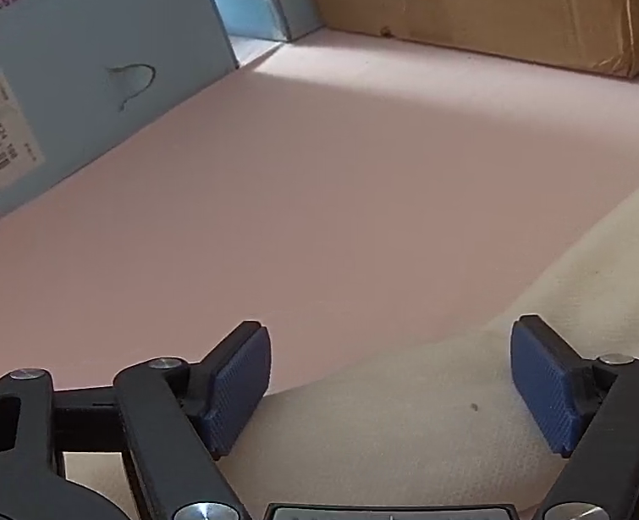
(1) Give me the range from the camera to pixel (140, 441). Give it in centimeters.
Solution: 8.3
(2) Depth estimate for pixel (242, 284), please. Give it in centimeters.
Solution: 24.7
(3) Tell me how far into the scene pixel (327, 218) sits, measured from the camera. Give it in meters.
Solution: 0.266
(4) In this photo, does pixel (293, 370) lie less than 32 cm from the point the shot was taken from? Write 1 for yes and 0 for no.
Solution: 1
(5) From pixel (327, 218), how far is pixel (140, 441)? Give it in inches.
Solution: 7.5
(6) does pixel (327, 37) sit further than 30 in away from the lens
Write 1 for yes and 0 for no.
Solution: 0
